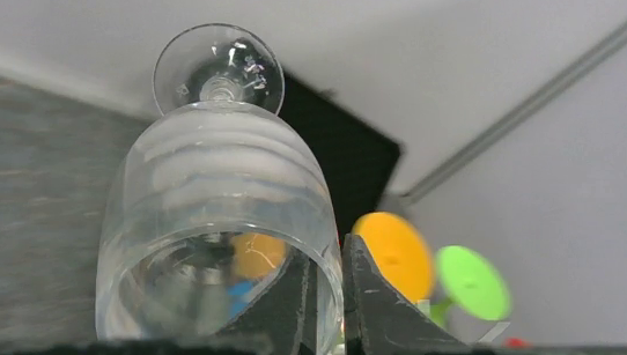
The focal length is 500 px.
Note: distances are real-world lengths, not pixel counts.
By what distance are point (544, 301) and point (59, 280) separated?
0.771 meters

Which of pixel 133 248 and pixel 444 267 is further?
pixel 444 267

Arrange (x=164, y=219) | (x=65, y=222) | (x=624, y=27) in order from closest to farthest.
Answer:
(x=164, y=219)
(x=65, y=222)
(x=624, y=27)

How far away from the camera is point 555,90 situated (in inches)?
37.27

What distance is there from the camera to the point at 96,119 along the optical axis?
0.721 meters

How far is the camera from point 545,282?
880 mm

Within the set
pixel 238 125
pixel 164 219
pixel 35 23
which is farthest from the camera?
pixel 35 23

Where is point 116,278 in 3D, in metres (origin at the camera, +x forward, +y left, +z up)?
(0.132, 0.051, -0.026)

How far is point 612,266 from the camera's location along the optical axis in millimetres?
796

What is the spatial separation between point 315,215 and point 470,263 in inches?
13.29

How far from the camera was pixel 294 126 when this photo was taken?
2.530 feet

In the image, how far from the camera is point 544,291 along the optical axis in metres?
0.878

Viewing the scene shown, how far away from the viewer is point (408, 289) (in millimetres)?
360

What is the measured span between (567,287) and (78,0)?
873 mm

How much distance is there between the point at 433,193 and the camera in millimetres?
1132

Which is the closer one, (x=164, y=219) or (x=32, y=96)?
(x=164, y=219)

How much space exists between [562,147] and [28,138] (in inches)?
34.22

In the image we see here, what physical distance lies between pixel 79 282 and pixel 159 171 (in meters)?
0.497

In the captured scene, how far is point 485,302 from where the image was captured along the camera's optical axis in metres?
0.414

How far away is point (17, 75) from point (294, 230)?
2.269ft

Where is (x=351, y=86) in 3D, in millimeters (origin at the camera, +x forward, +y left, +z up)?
(857, -66, 156)

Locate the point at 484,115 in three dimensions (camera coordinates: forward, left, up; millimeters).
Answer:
(995, -347, 127)
